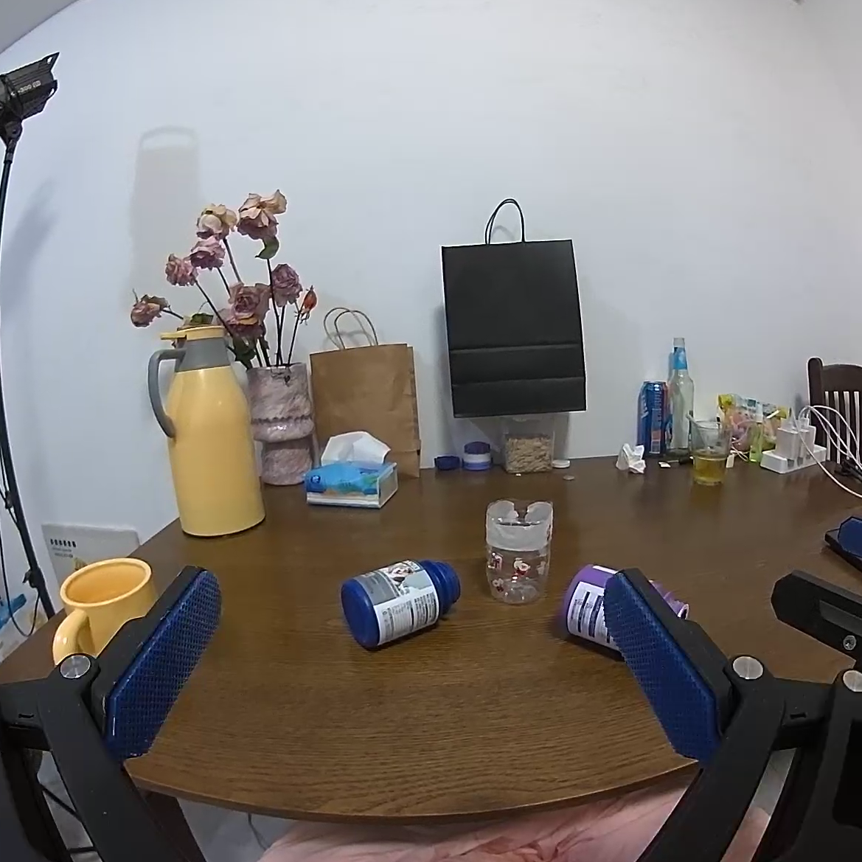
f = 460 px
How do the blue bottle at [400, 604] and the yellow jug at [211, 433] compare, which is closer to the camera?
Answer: I'd say the blue bottle.
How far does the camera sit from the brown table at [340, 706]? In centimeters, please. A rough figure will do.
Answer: The depth is 28 centimeters.
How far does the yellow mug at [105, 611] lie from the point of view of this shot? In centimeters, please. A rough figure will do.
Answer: 28 centimeters.
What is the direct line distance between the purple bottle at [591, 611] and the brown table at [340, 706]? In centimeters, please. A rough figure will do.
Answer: I get 20 centimeters.
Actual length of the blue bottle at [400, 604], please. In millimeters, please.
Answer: I'd say 103 millimeters.
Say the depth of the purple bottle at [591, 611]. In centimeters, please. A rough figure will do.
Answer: Maybe 32 centimeters.
